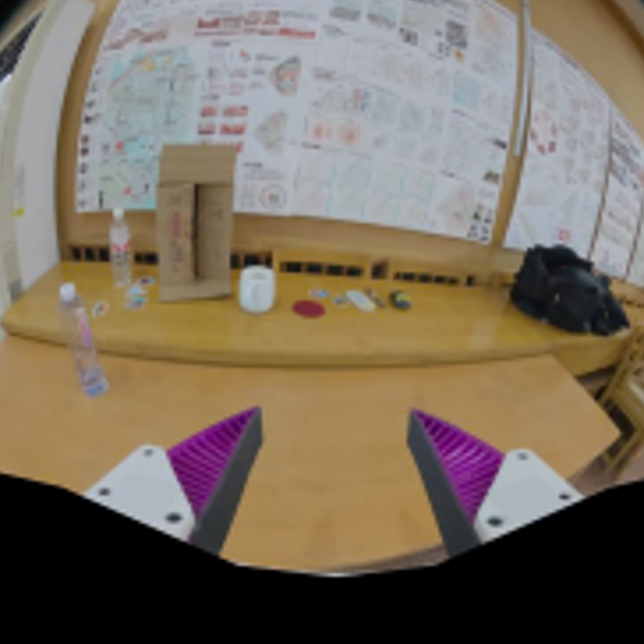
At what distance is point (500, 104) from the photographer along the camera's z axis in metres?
0.83

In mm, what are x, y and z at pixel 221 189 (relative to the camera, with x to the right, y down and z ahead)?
(-283, -359, 766)

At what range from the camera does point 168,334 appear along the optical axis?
64.9 cm

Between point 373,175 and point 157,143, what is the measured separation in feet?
2.45

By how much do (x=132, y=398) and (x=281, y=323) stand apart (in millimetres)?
400

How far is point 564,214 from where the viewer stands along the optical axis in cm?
113.4

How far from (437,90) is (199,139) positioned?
0.83m

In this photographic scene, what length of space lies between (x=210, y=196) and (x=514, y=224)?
1.21 meters

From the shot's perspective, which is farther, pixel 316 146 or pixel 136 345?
pixel 316 146

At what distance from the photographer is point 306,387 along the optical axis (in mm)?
651

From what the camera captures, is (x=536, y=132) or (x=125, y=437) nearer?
(x=125, y=437)

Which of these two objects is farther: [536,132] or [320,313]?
[536,132]

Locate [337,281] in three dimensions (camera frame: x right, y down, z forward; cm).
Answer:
(5.4, -13.8, 105.0)

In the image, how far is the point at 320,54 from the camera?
2.316 ft

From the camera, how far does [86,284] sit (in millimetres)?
755

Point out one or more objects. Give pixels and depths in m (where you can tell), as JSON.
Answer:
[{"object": "clear water bottle", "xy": [86, 345]}, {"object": "white cup", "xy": [256, 291], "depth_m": 0.739}]

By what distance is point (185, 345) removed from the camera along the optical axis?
63.1 centimetres

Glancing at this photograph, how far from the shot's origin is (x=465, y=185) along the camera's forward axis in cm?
100.3
